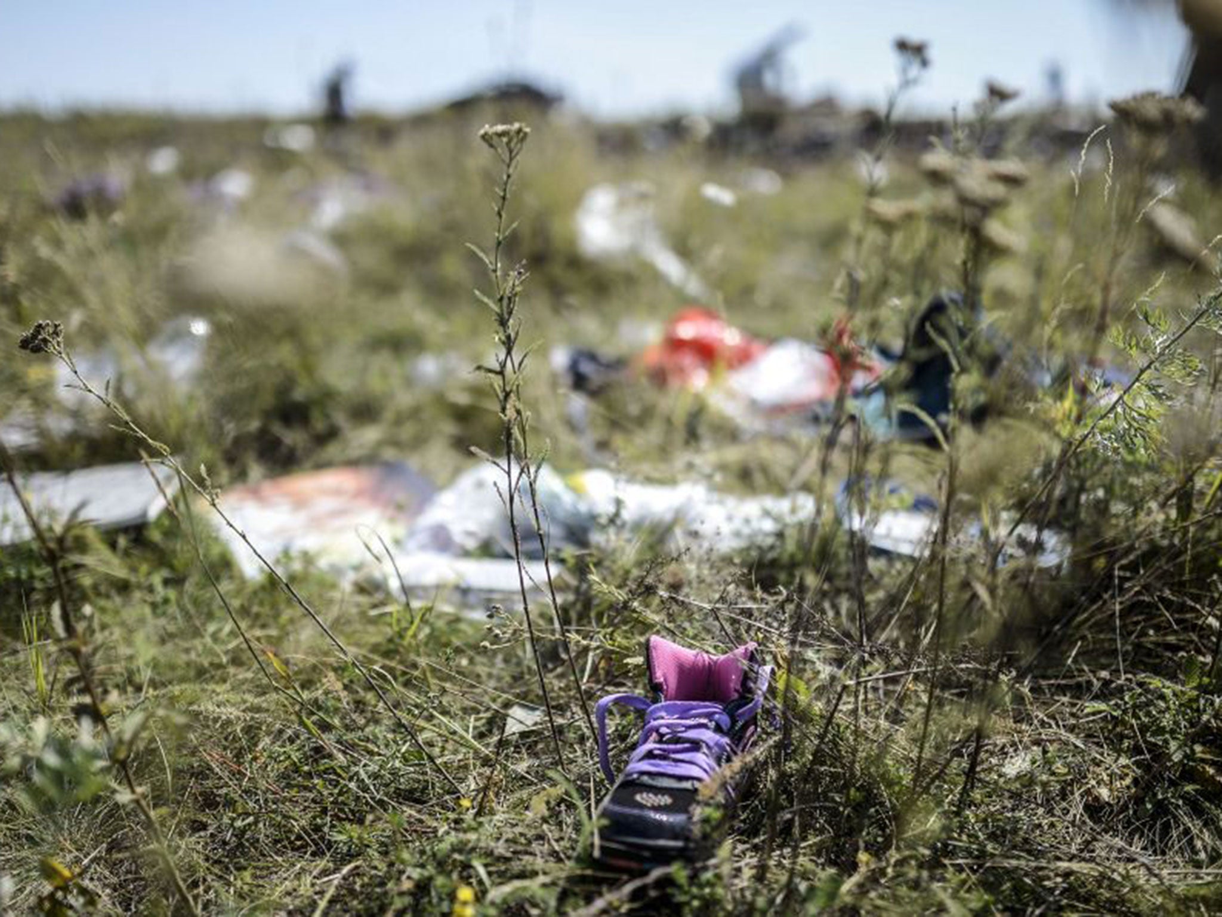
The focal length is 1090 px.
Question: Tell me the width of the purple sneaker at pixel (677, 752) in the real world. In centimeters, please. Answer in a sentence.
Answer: A grasp on the purple sneaker at pixel (677, 752) requires a jaw opening of about 8.8 cm.

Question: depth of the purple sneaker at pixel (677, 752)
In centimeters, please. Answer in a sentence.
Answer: The range from the camera to the purple sneaker at pixel (677, 752) is 62.3 cm.

